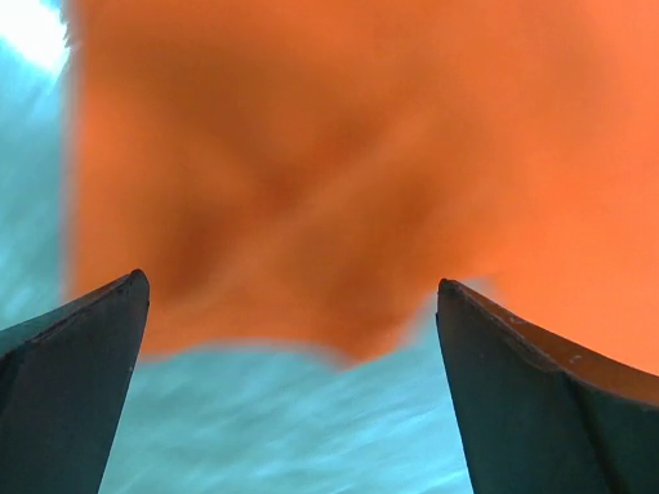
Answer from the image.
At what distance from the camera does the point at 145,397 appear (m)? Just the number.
0.227

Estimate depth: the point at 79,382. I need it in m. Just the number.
0.106

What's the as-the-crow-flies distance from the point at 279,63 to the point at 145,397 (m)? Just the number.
0.159

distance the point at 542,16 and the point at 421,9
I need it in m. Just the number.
0.046

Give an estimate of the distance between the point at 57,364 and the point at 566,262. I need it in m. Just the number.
0.221

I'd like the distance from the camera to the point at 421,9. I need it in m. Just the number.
0.160

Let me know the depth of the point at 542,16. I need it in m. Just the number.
0.173

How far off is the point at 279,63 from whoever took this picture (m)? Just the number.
0.159

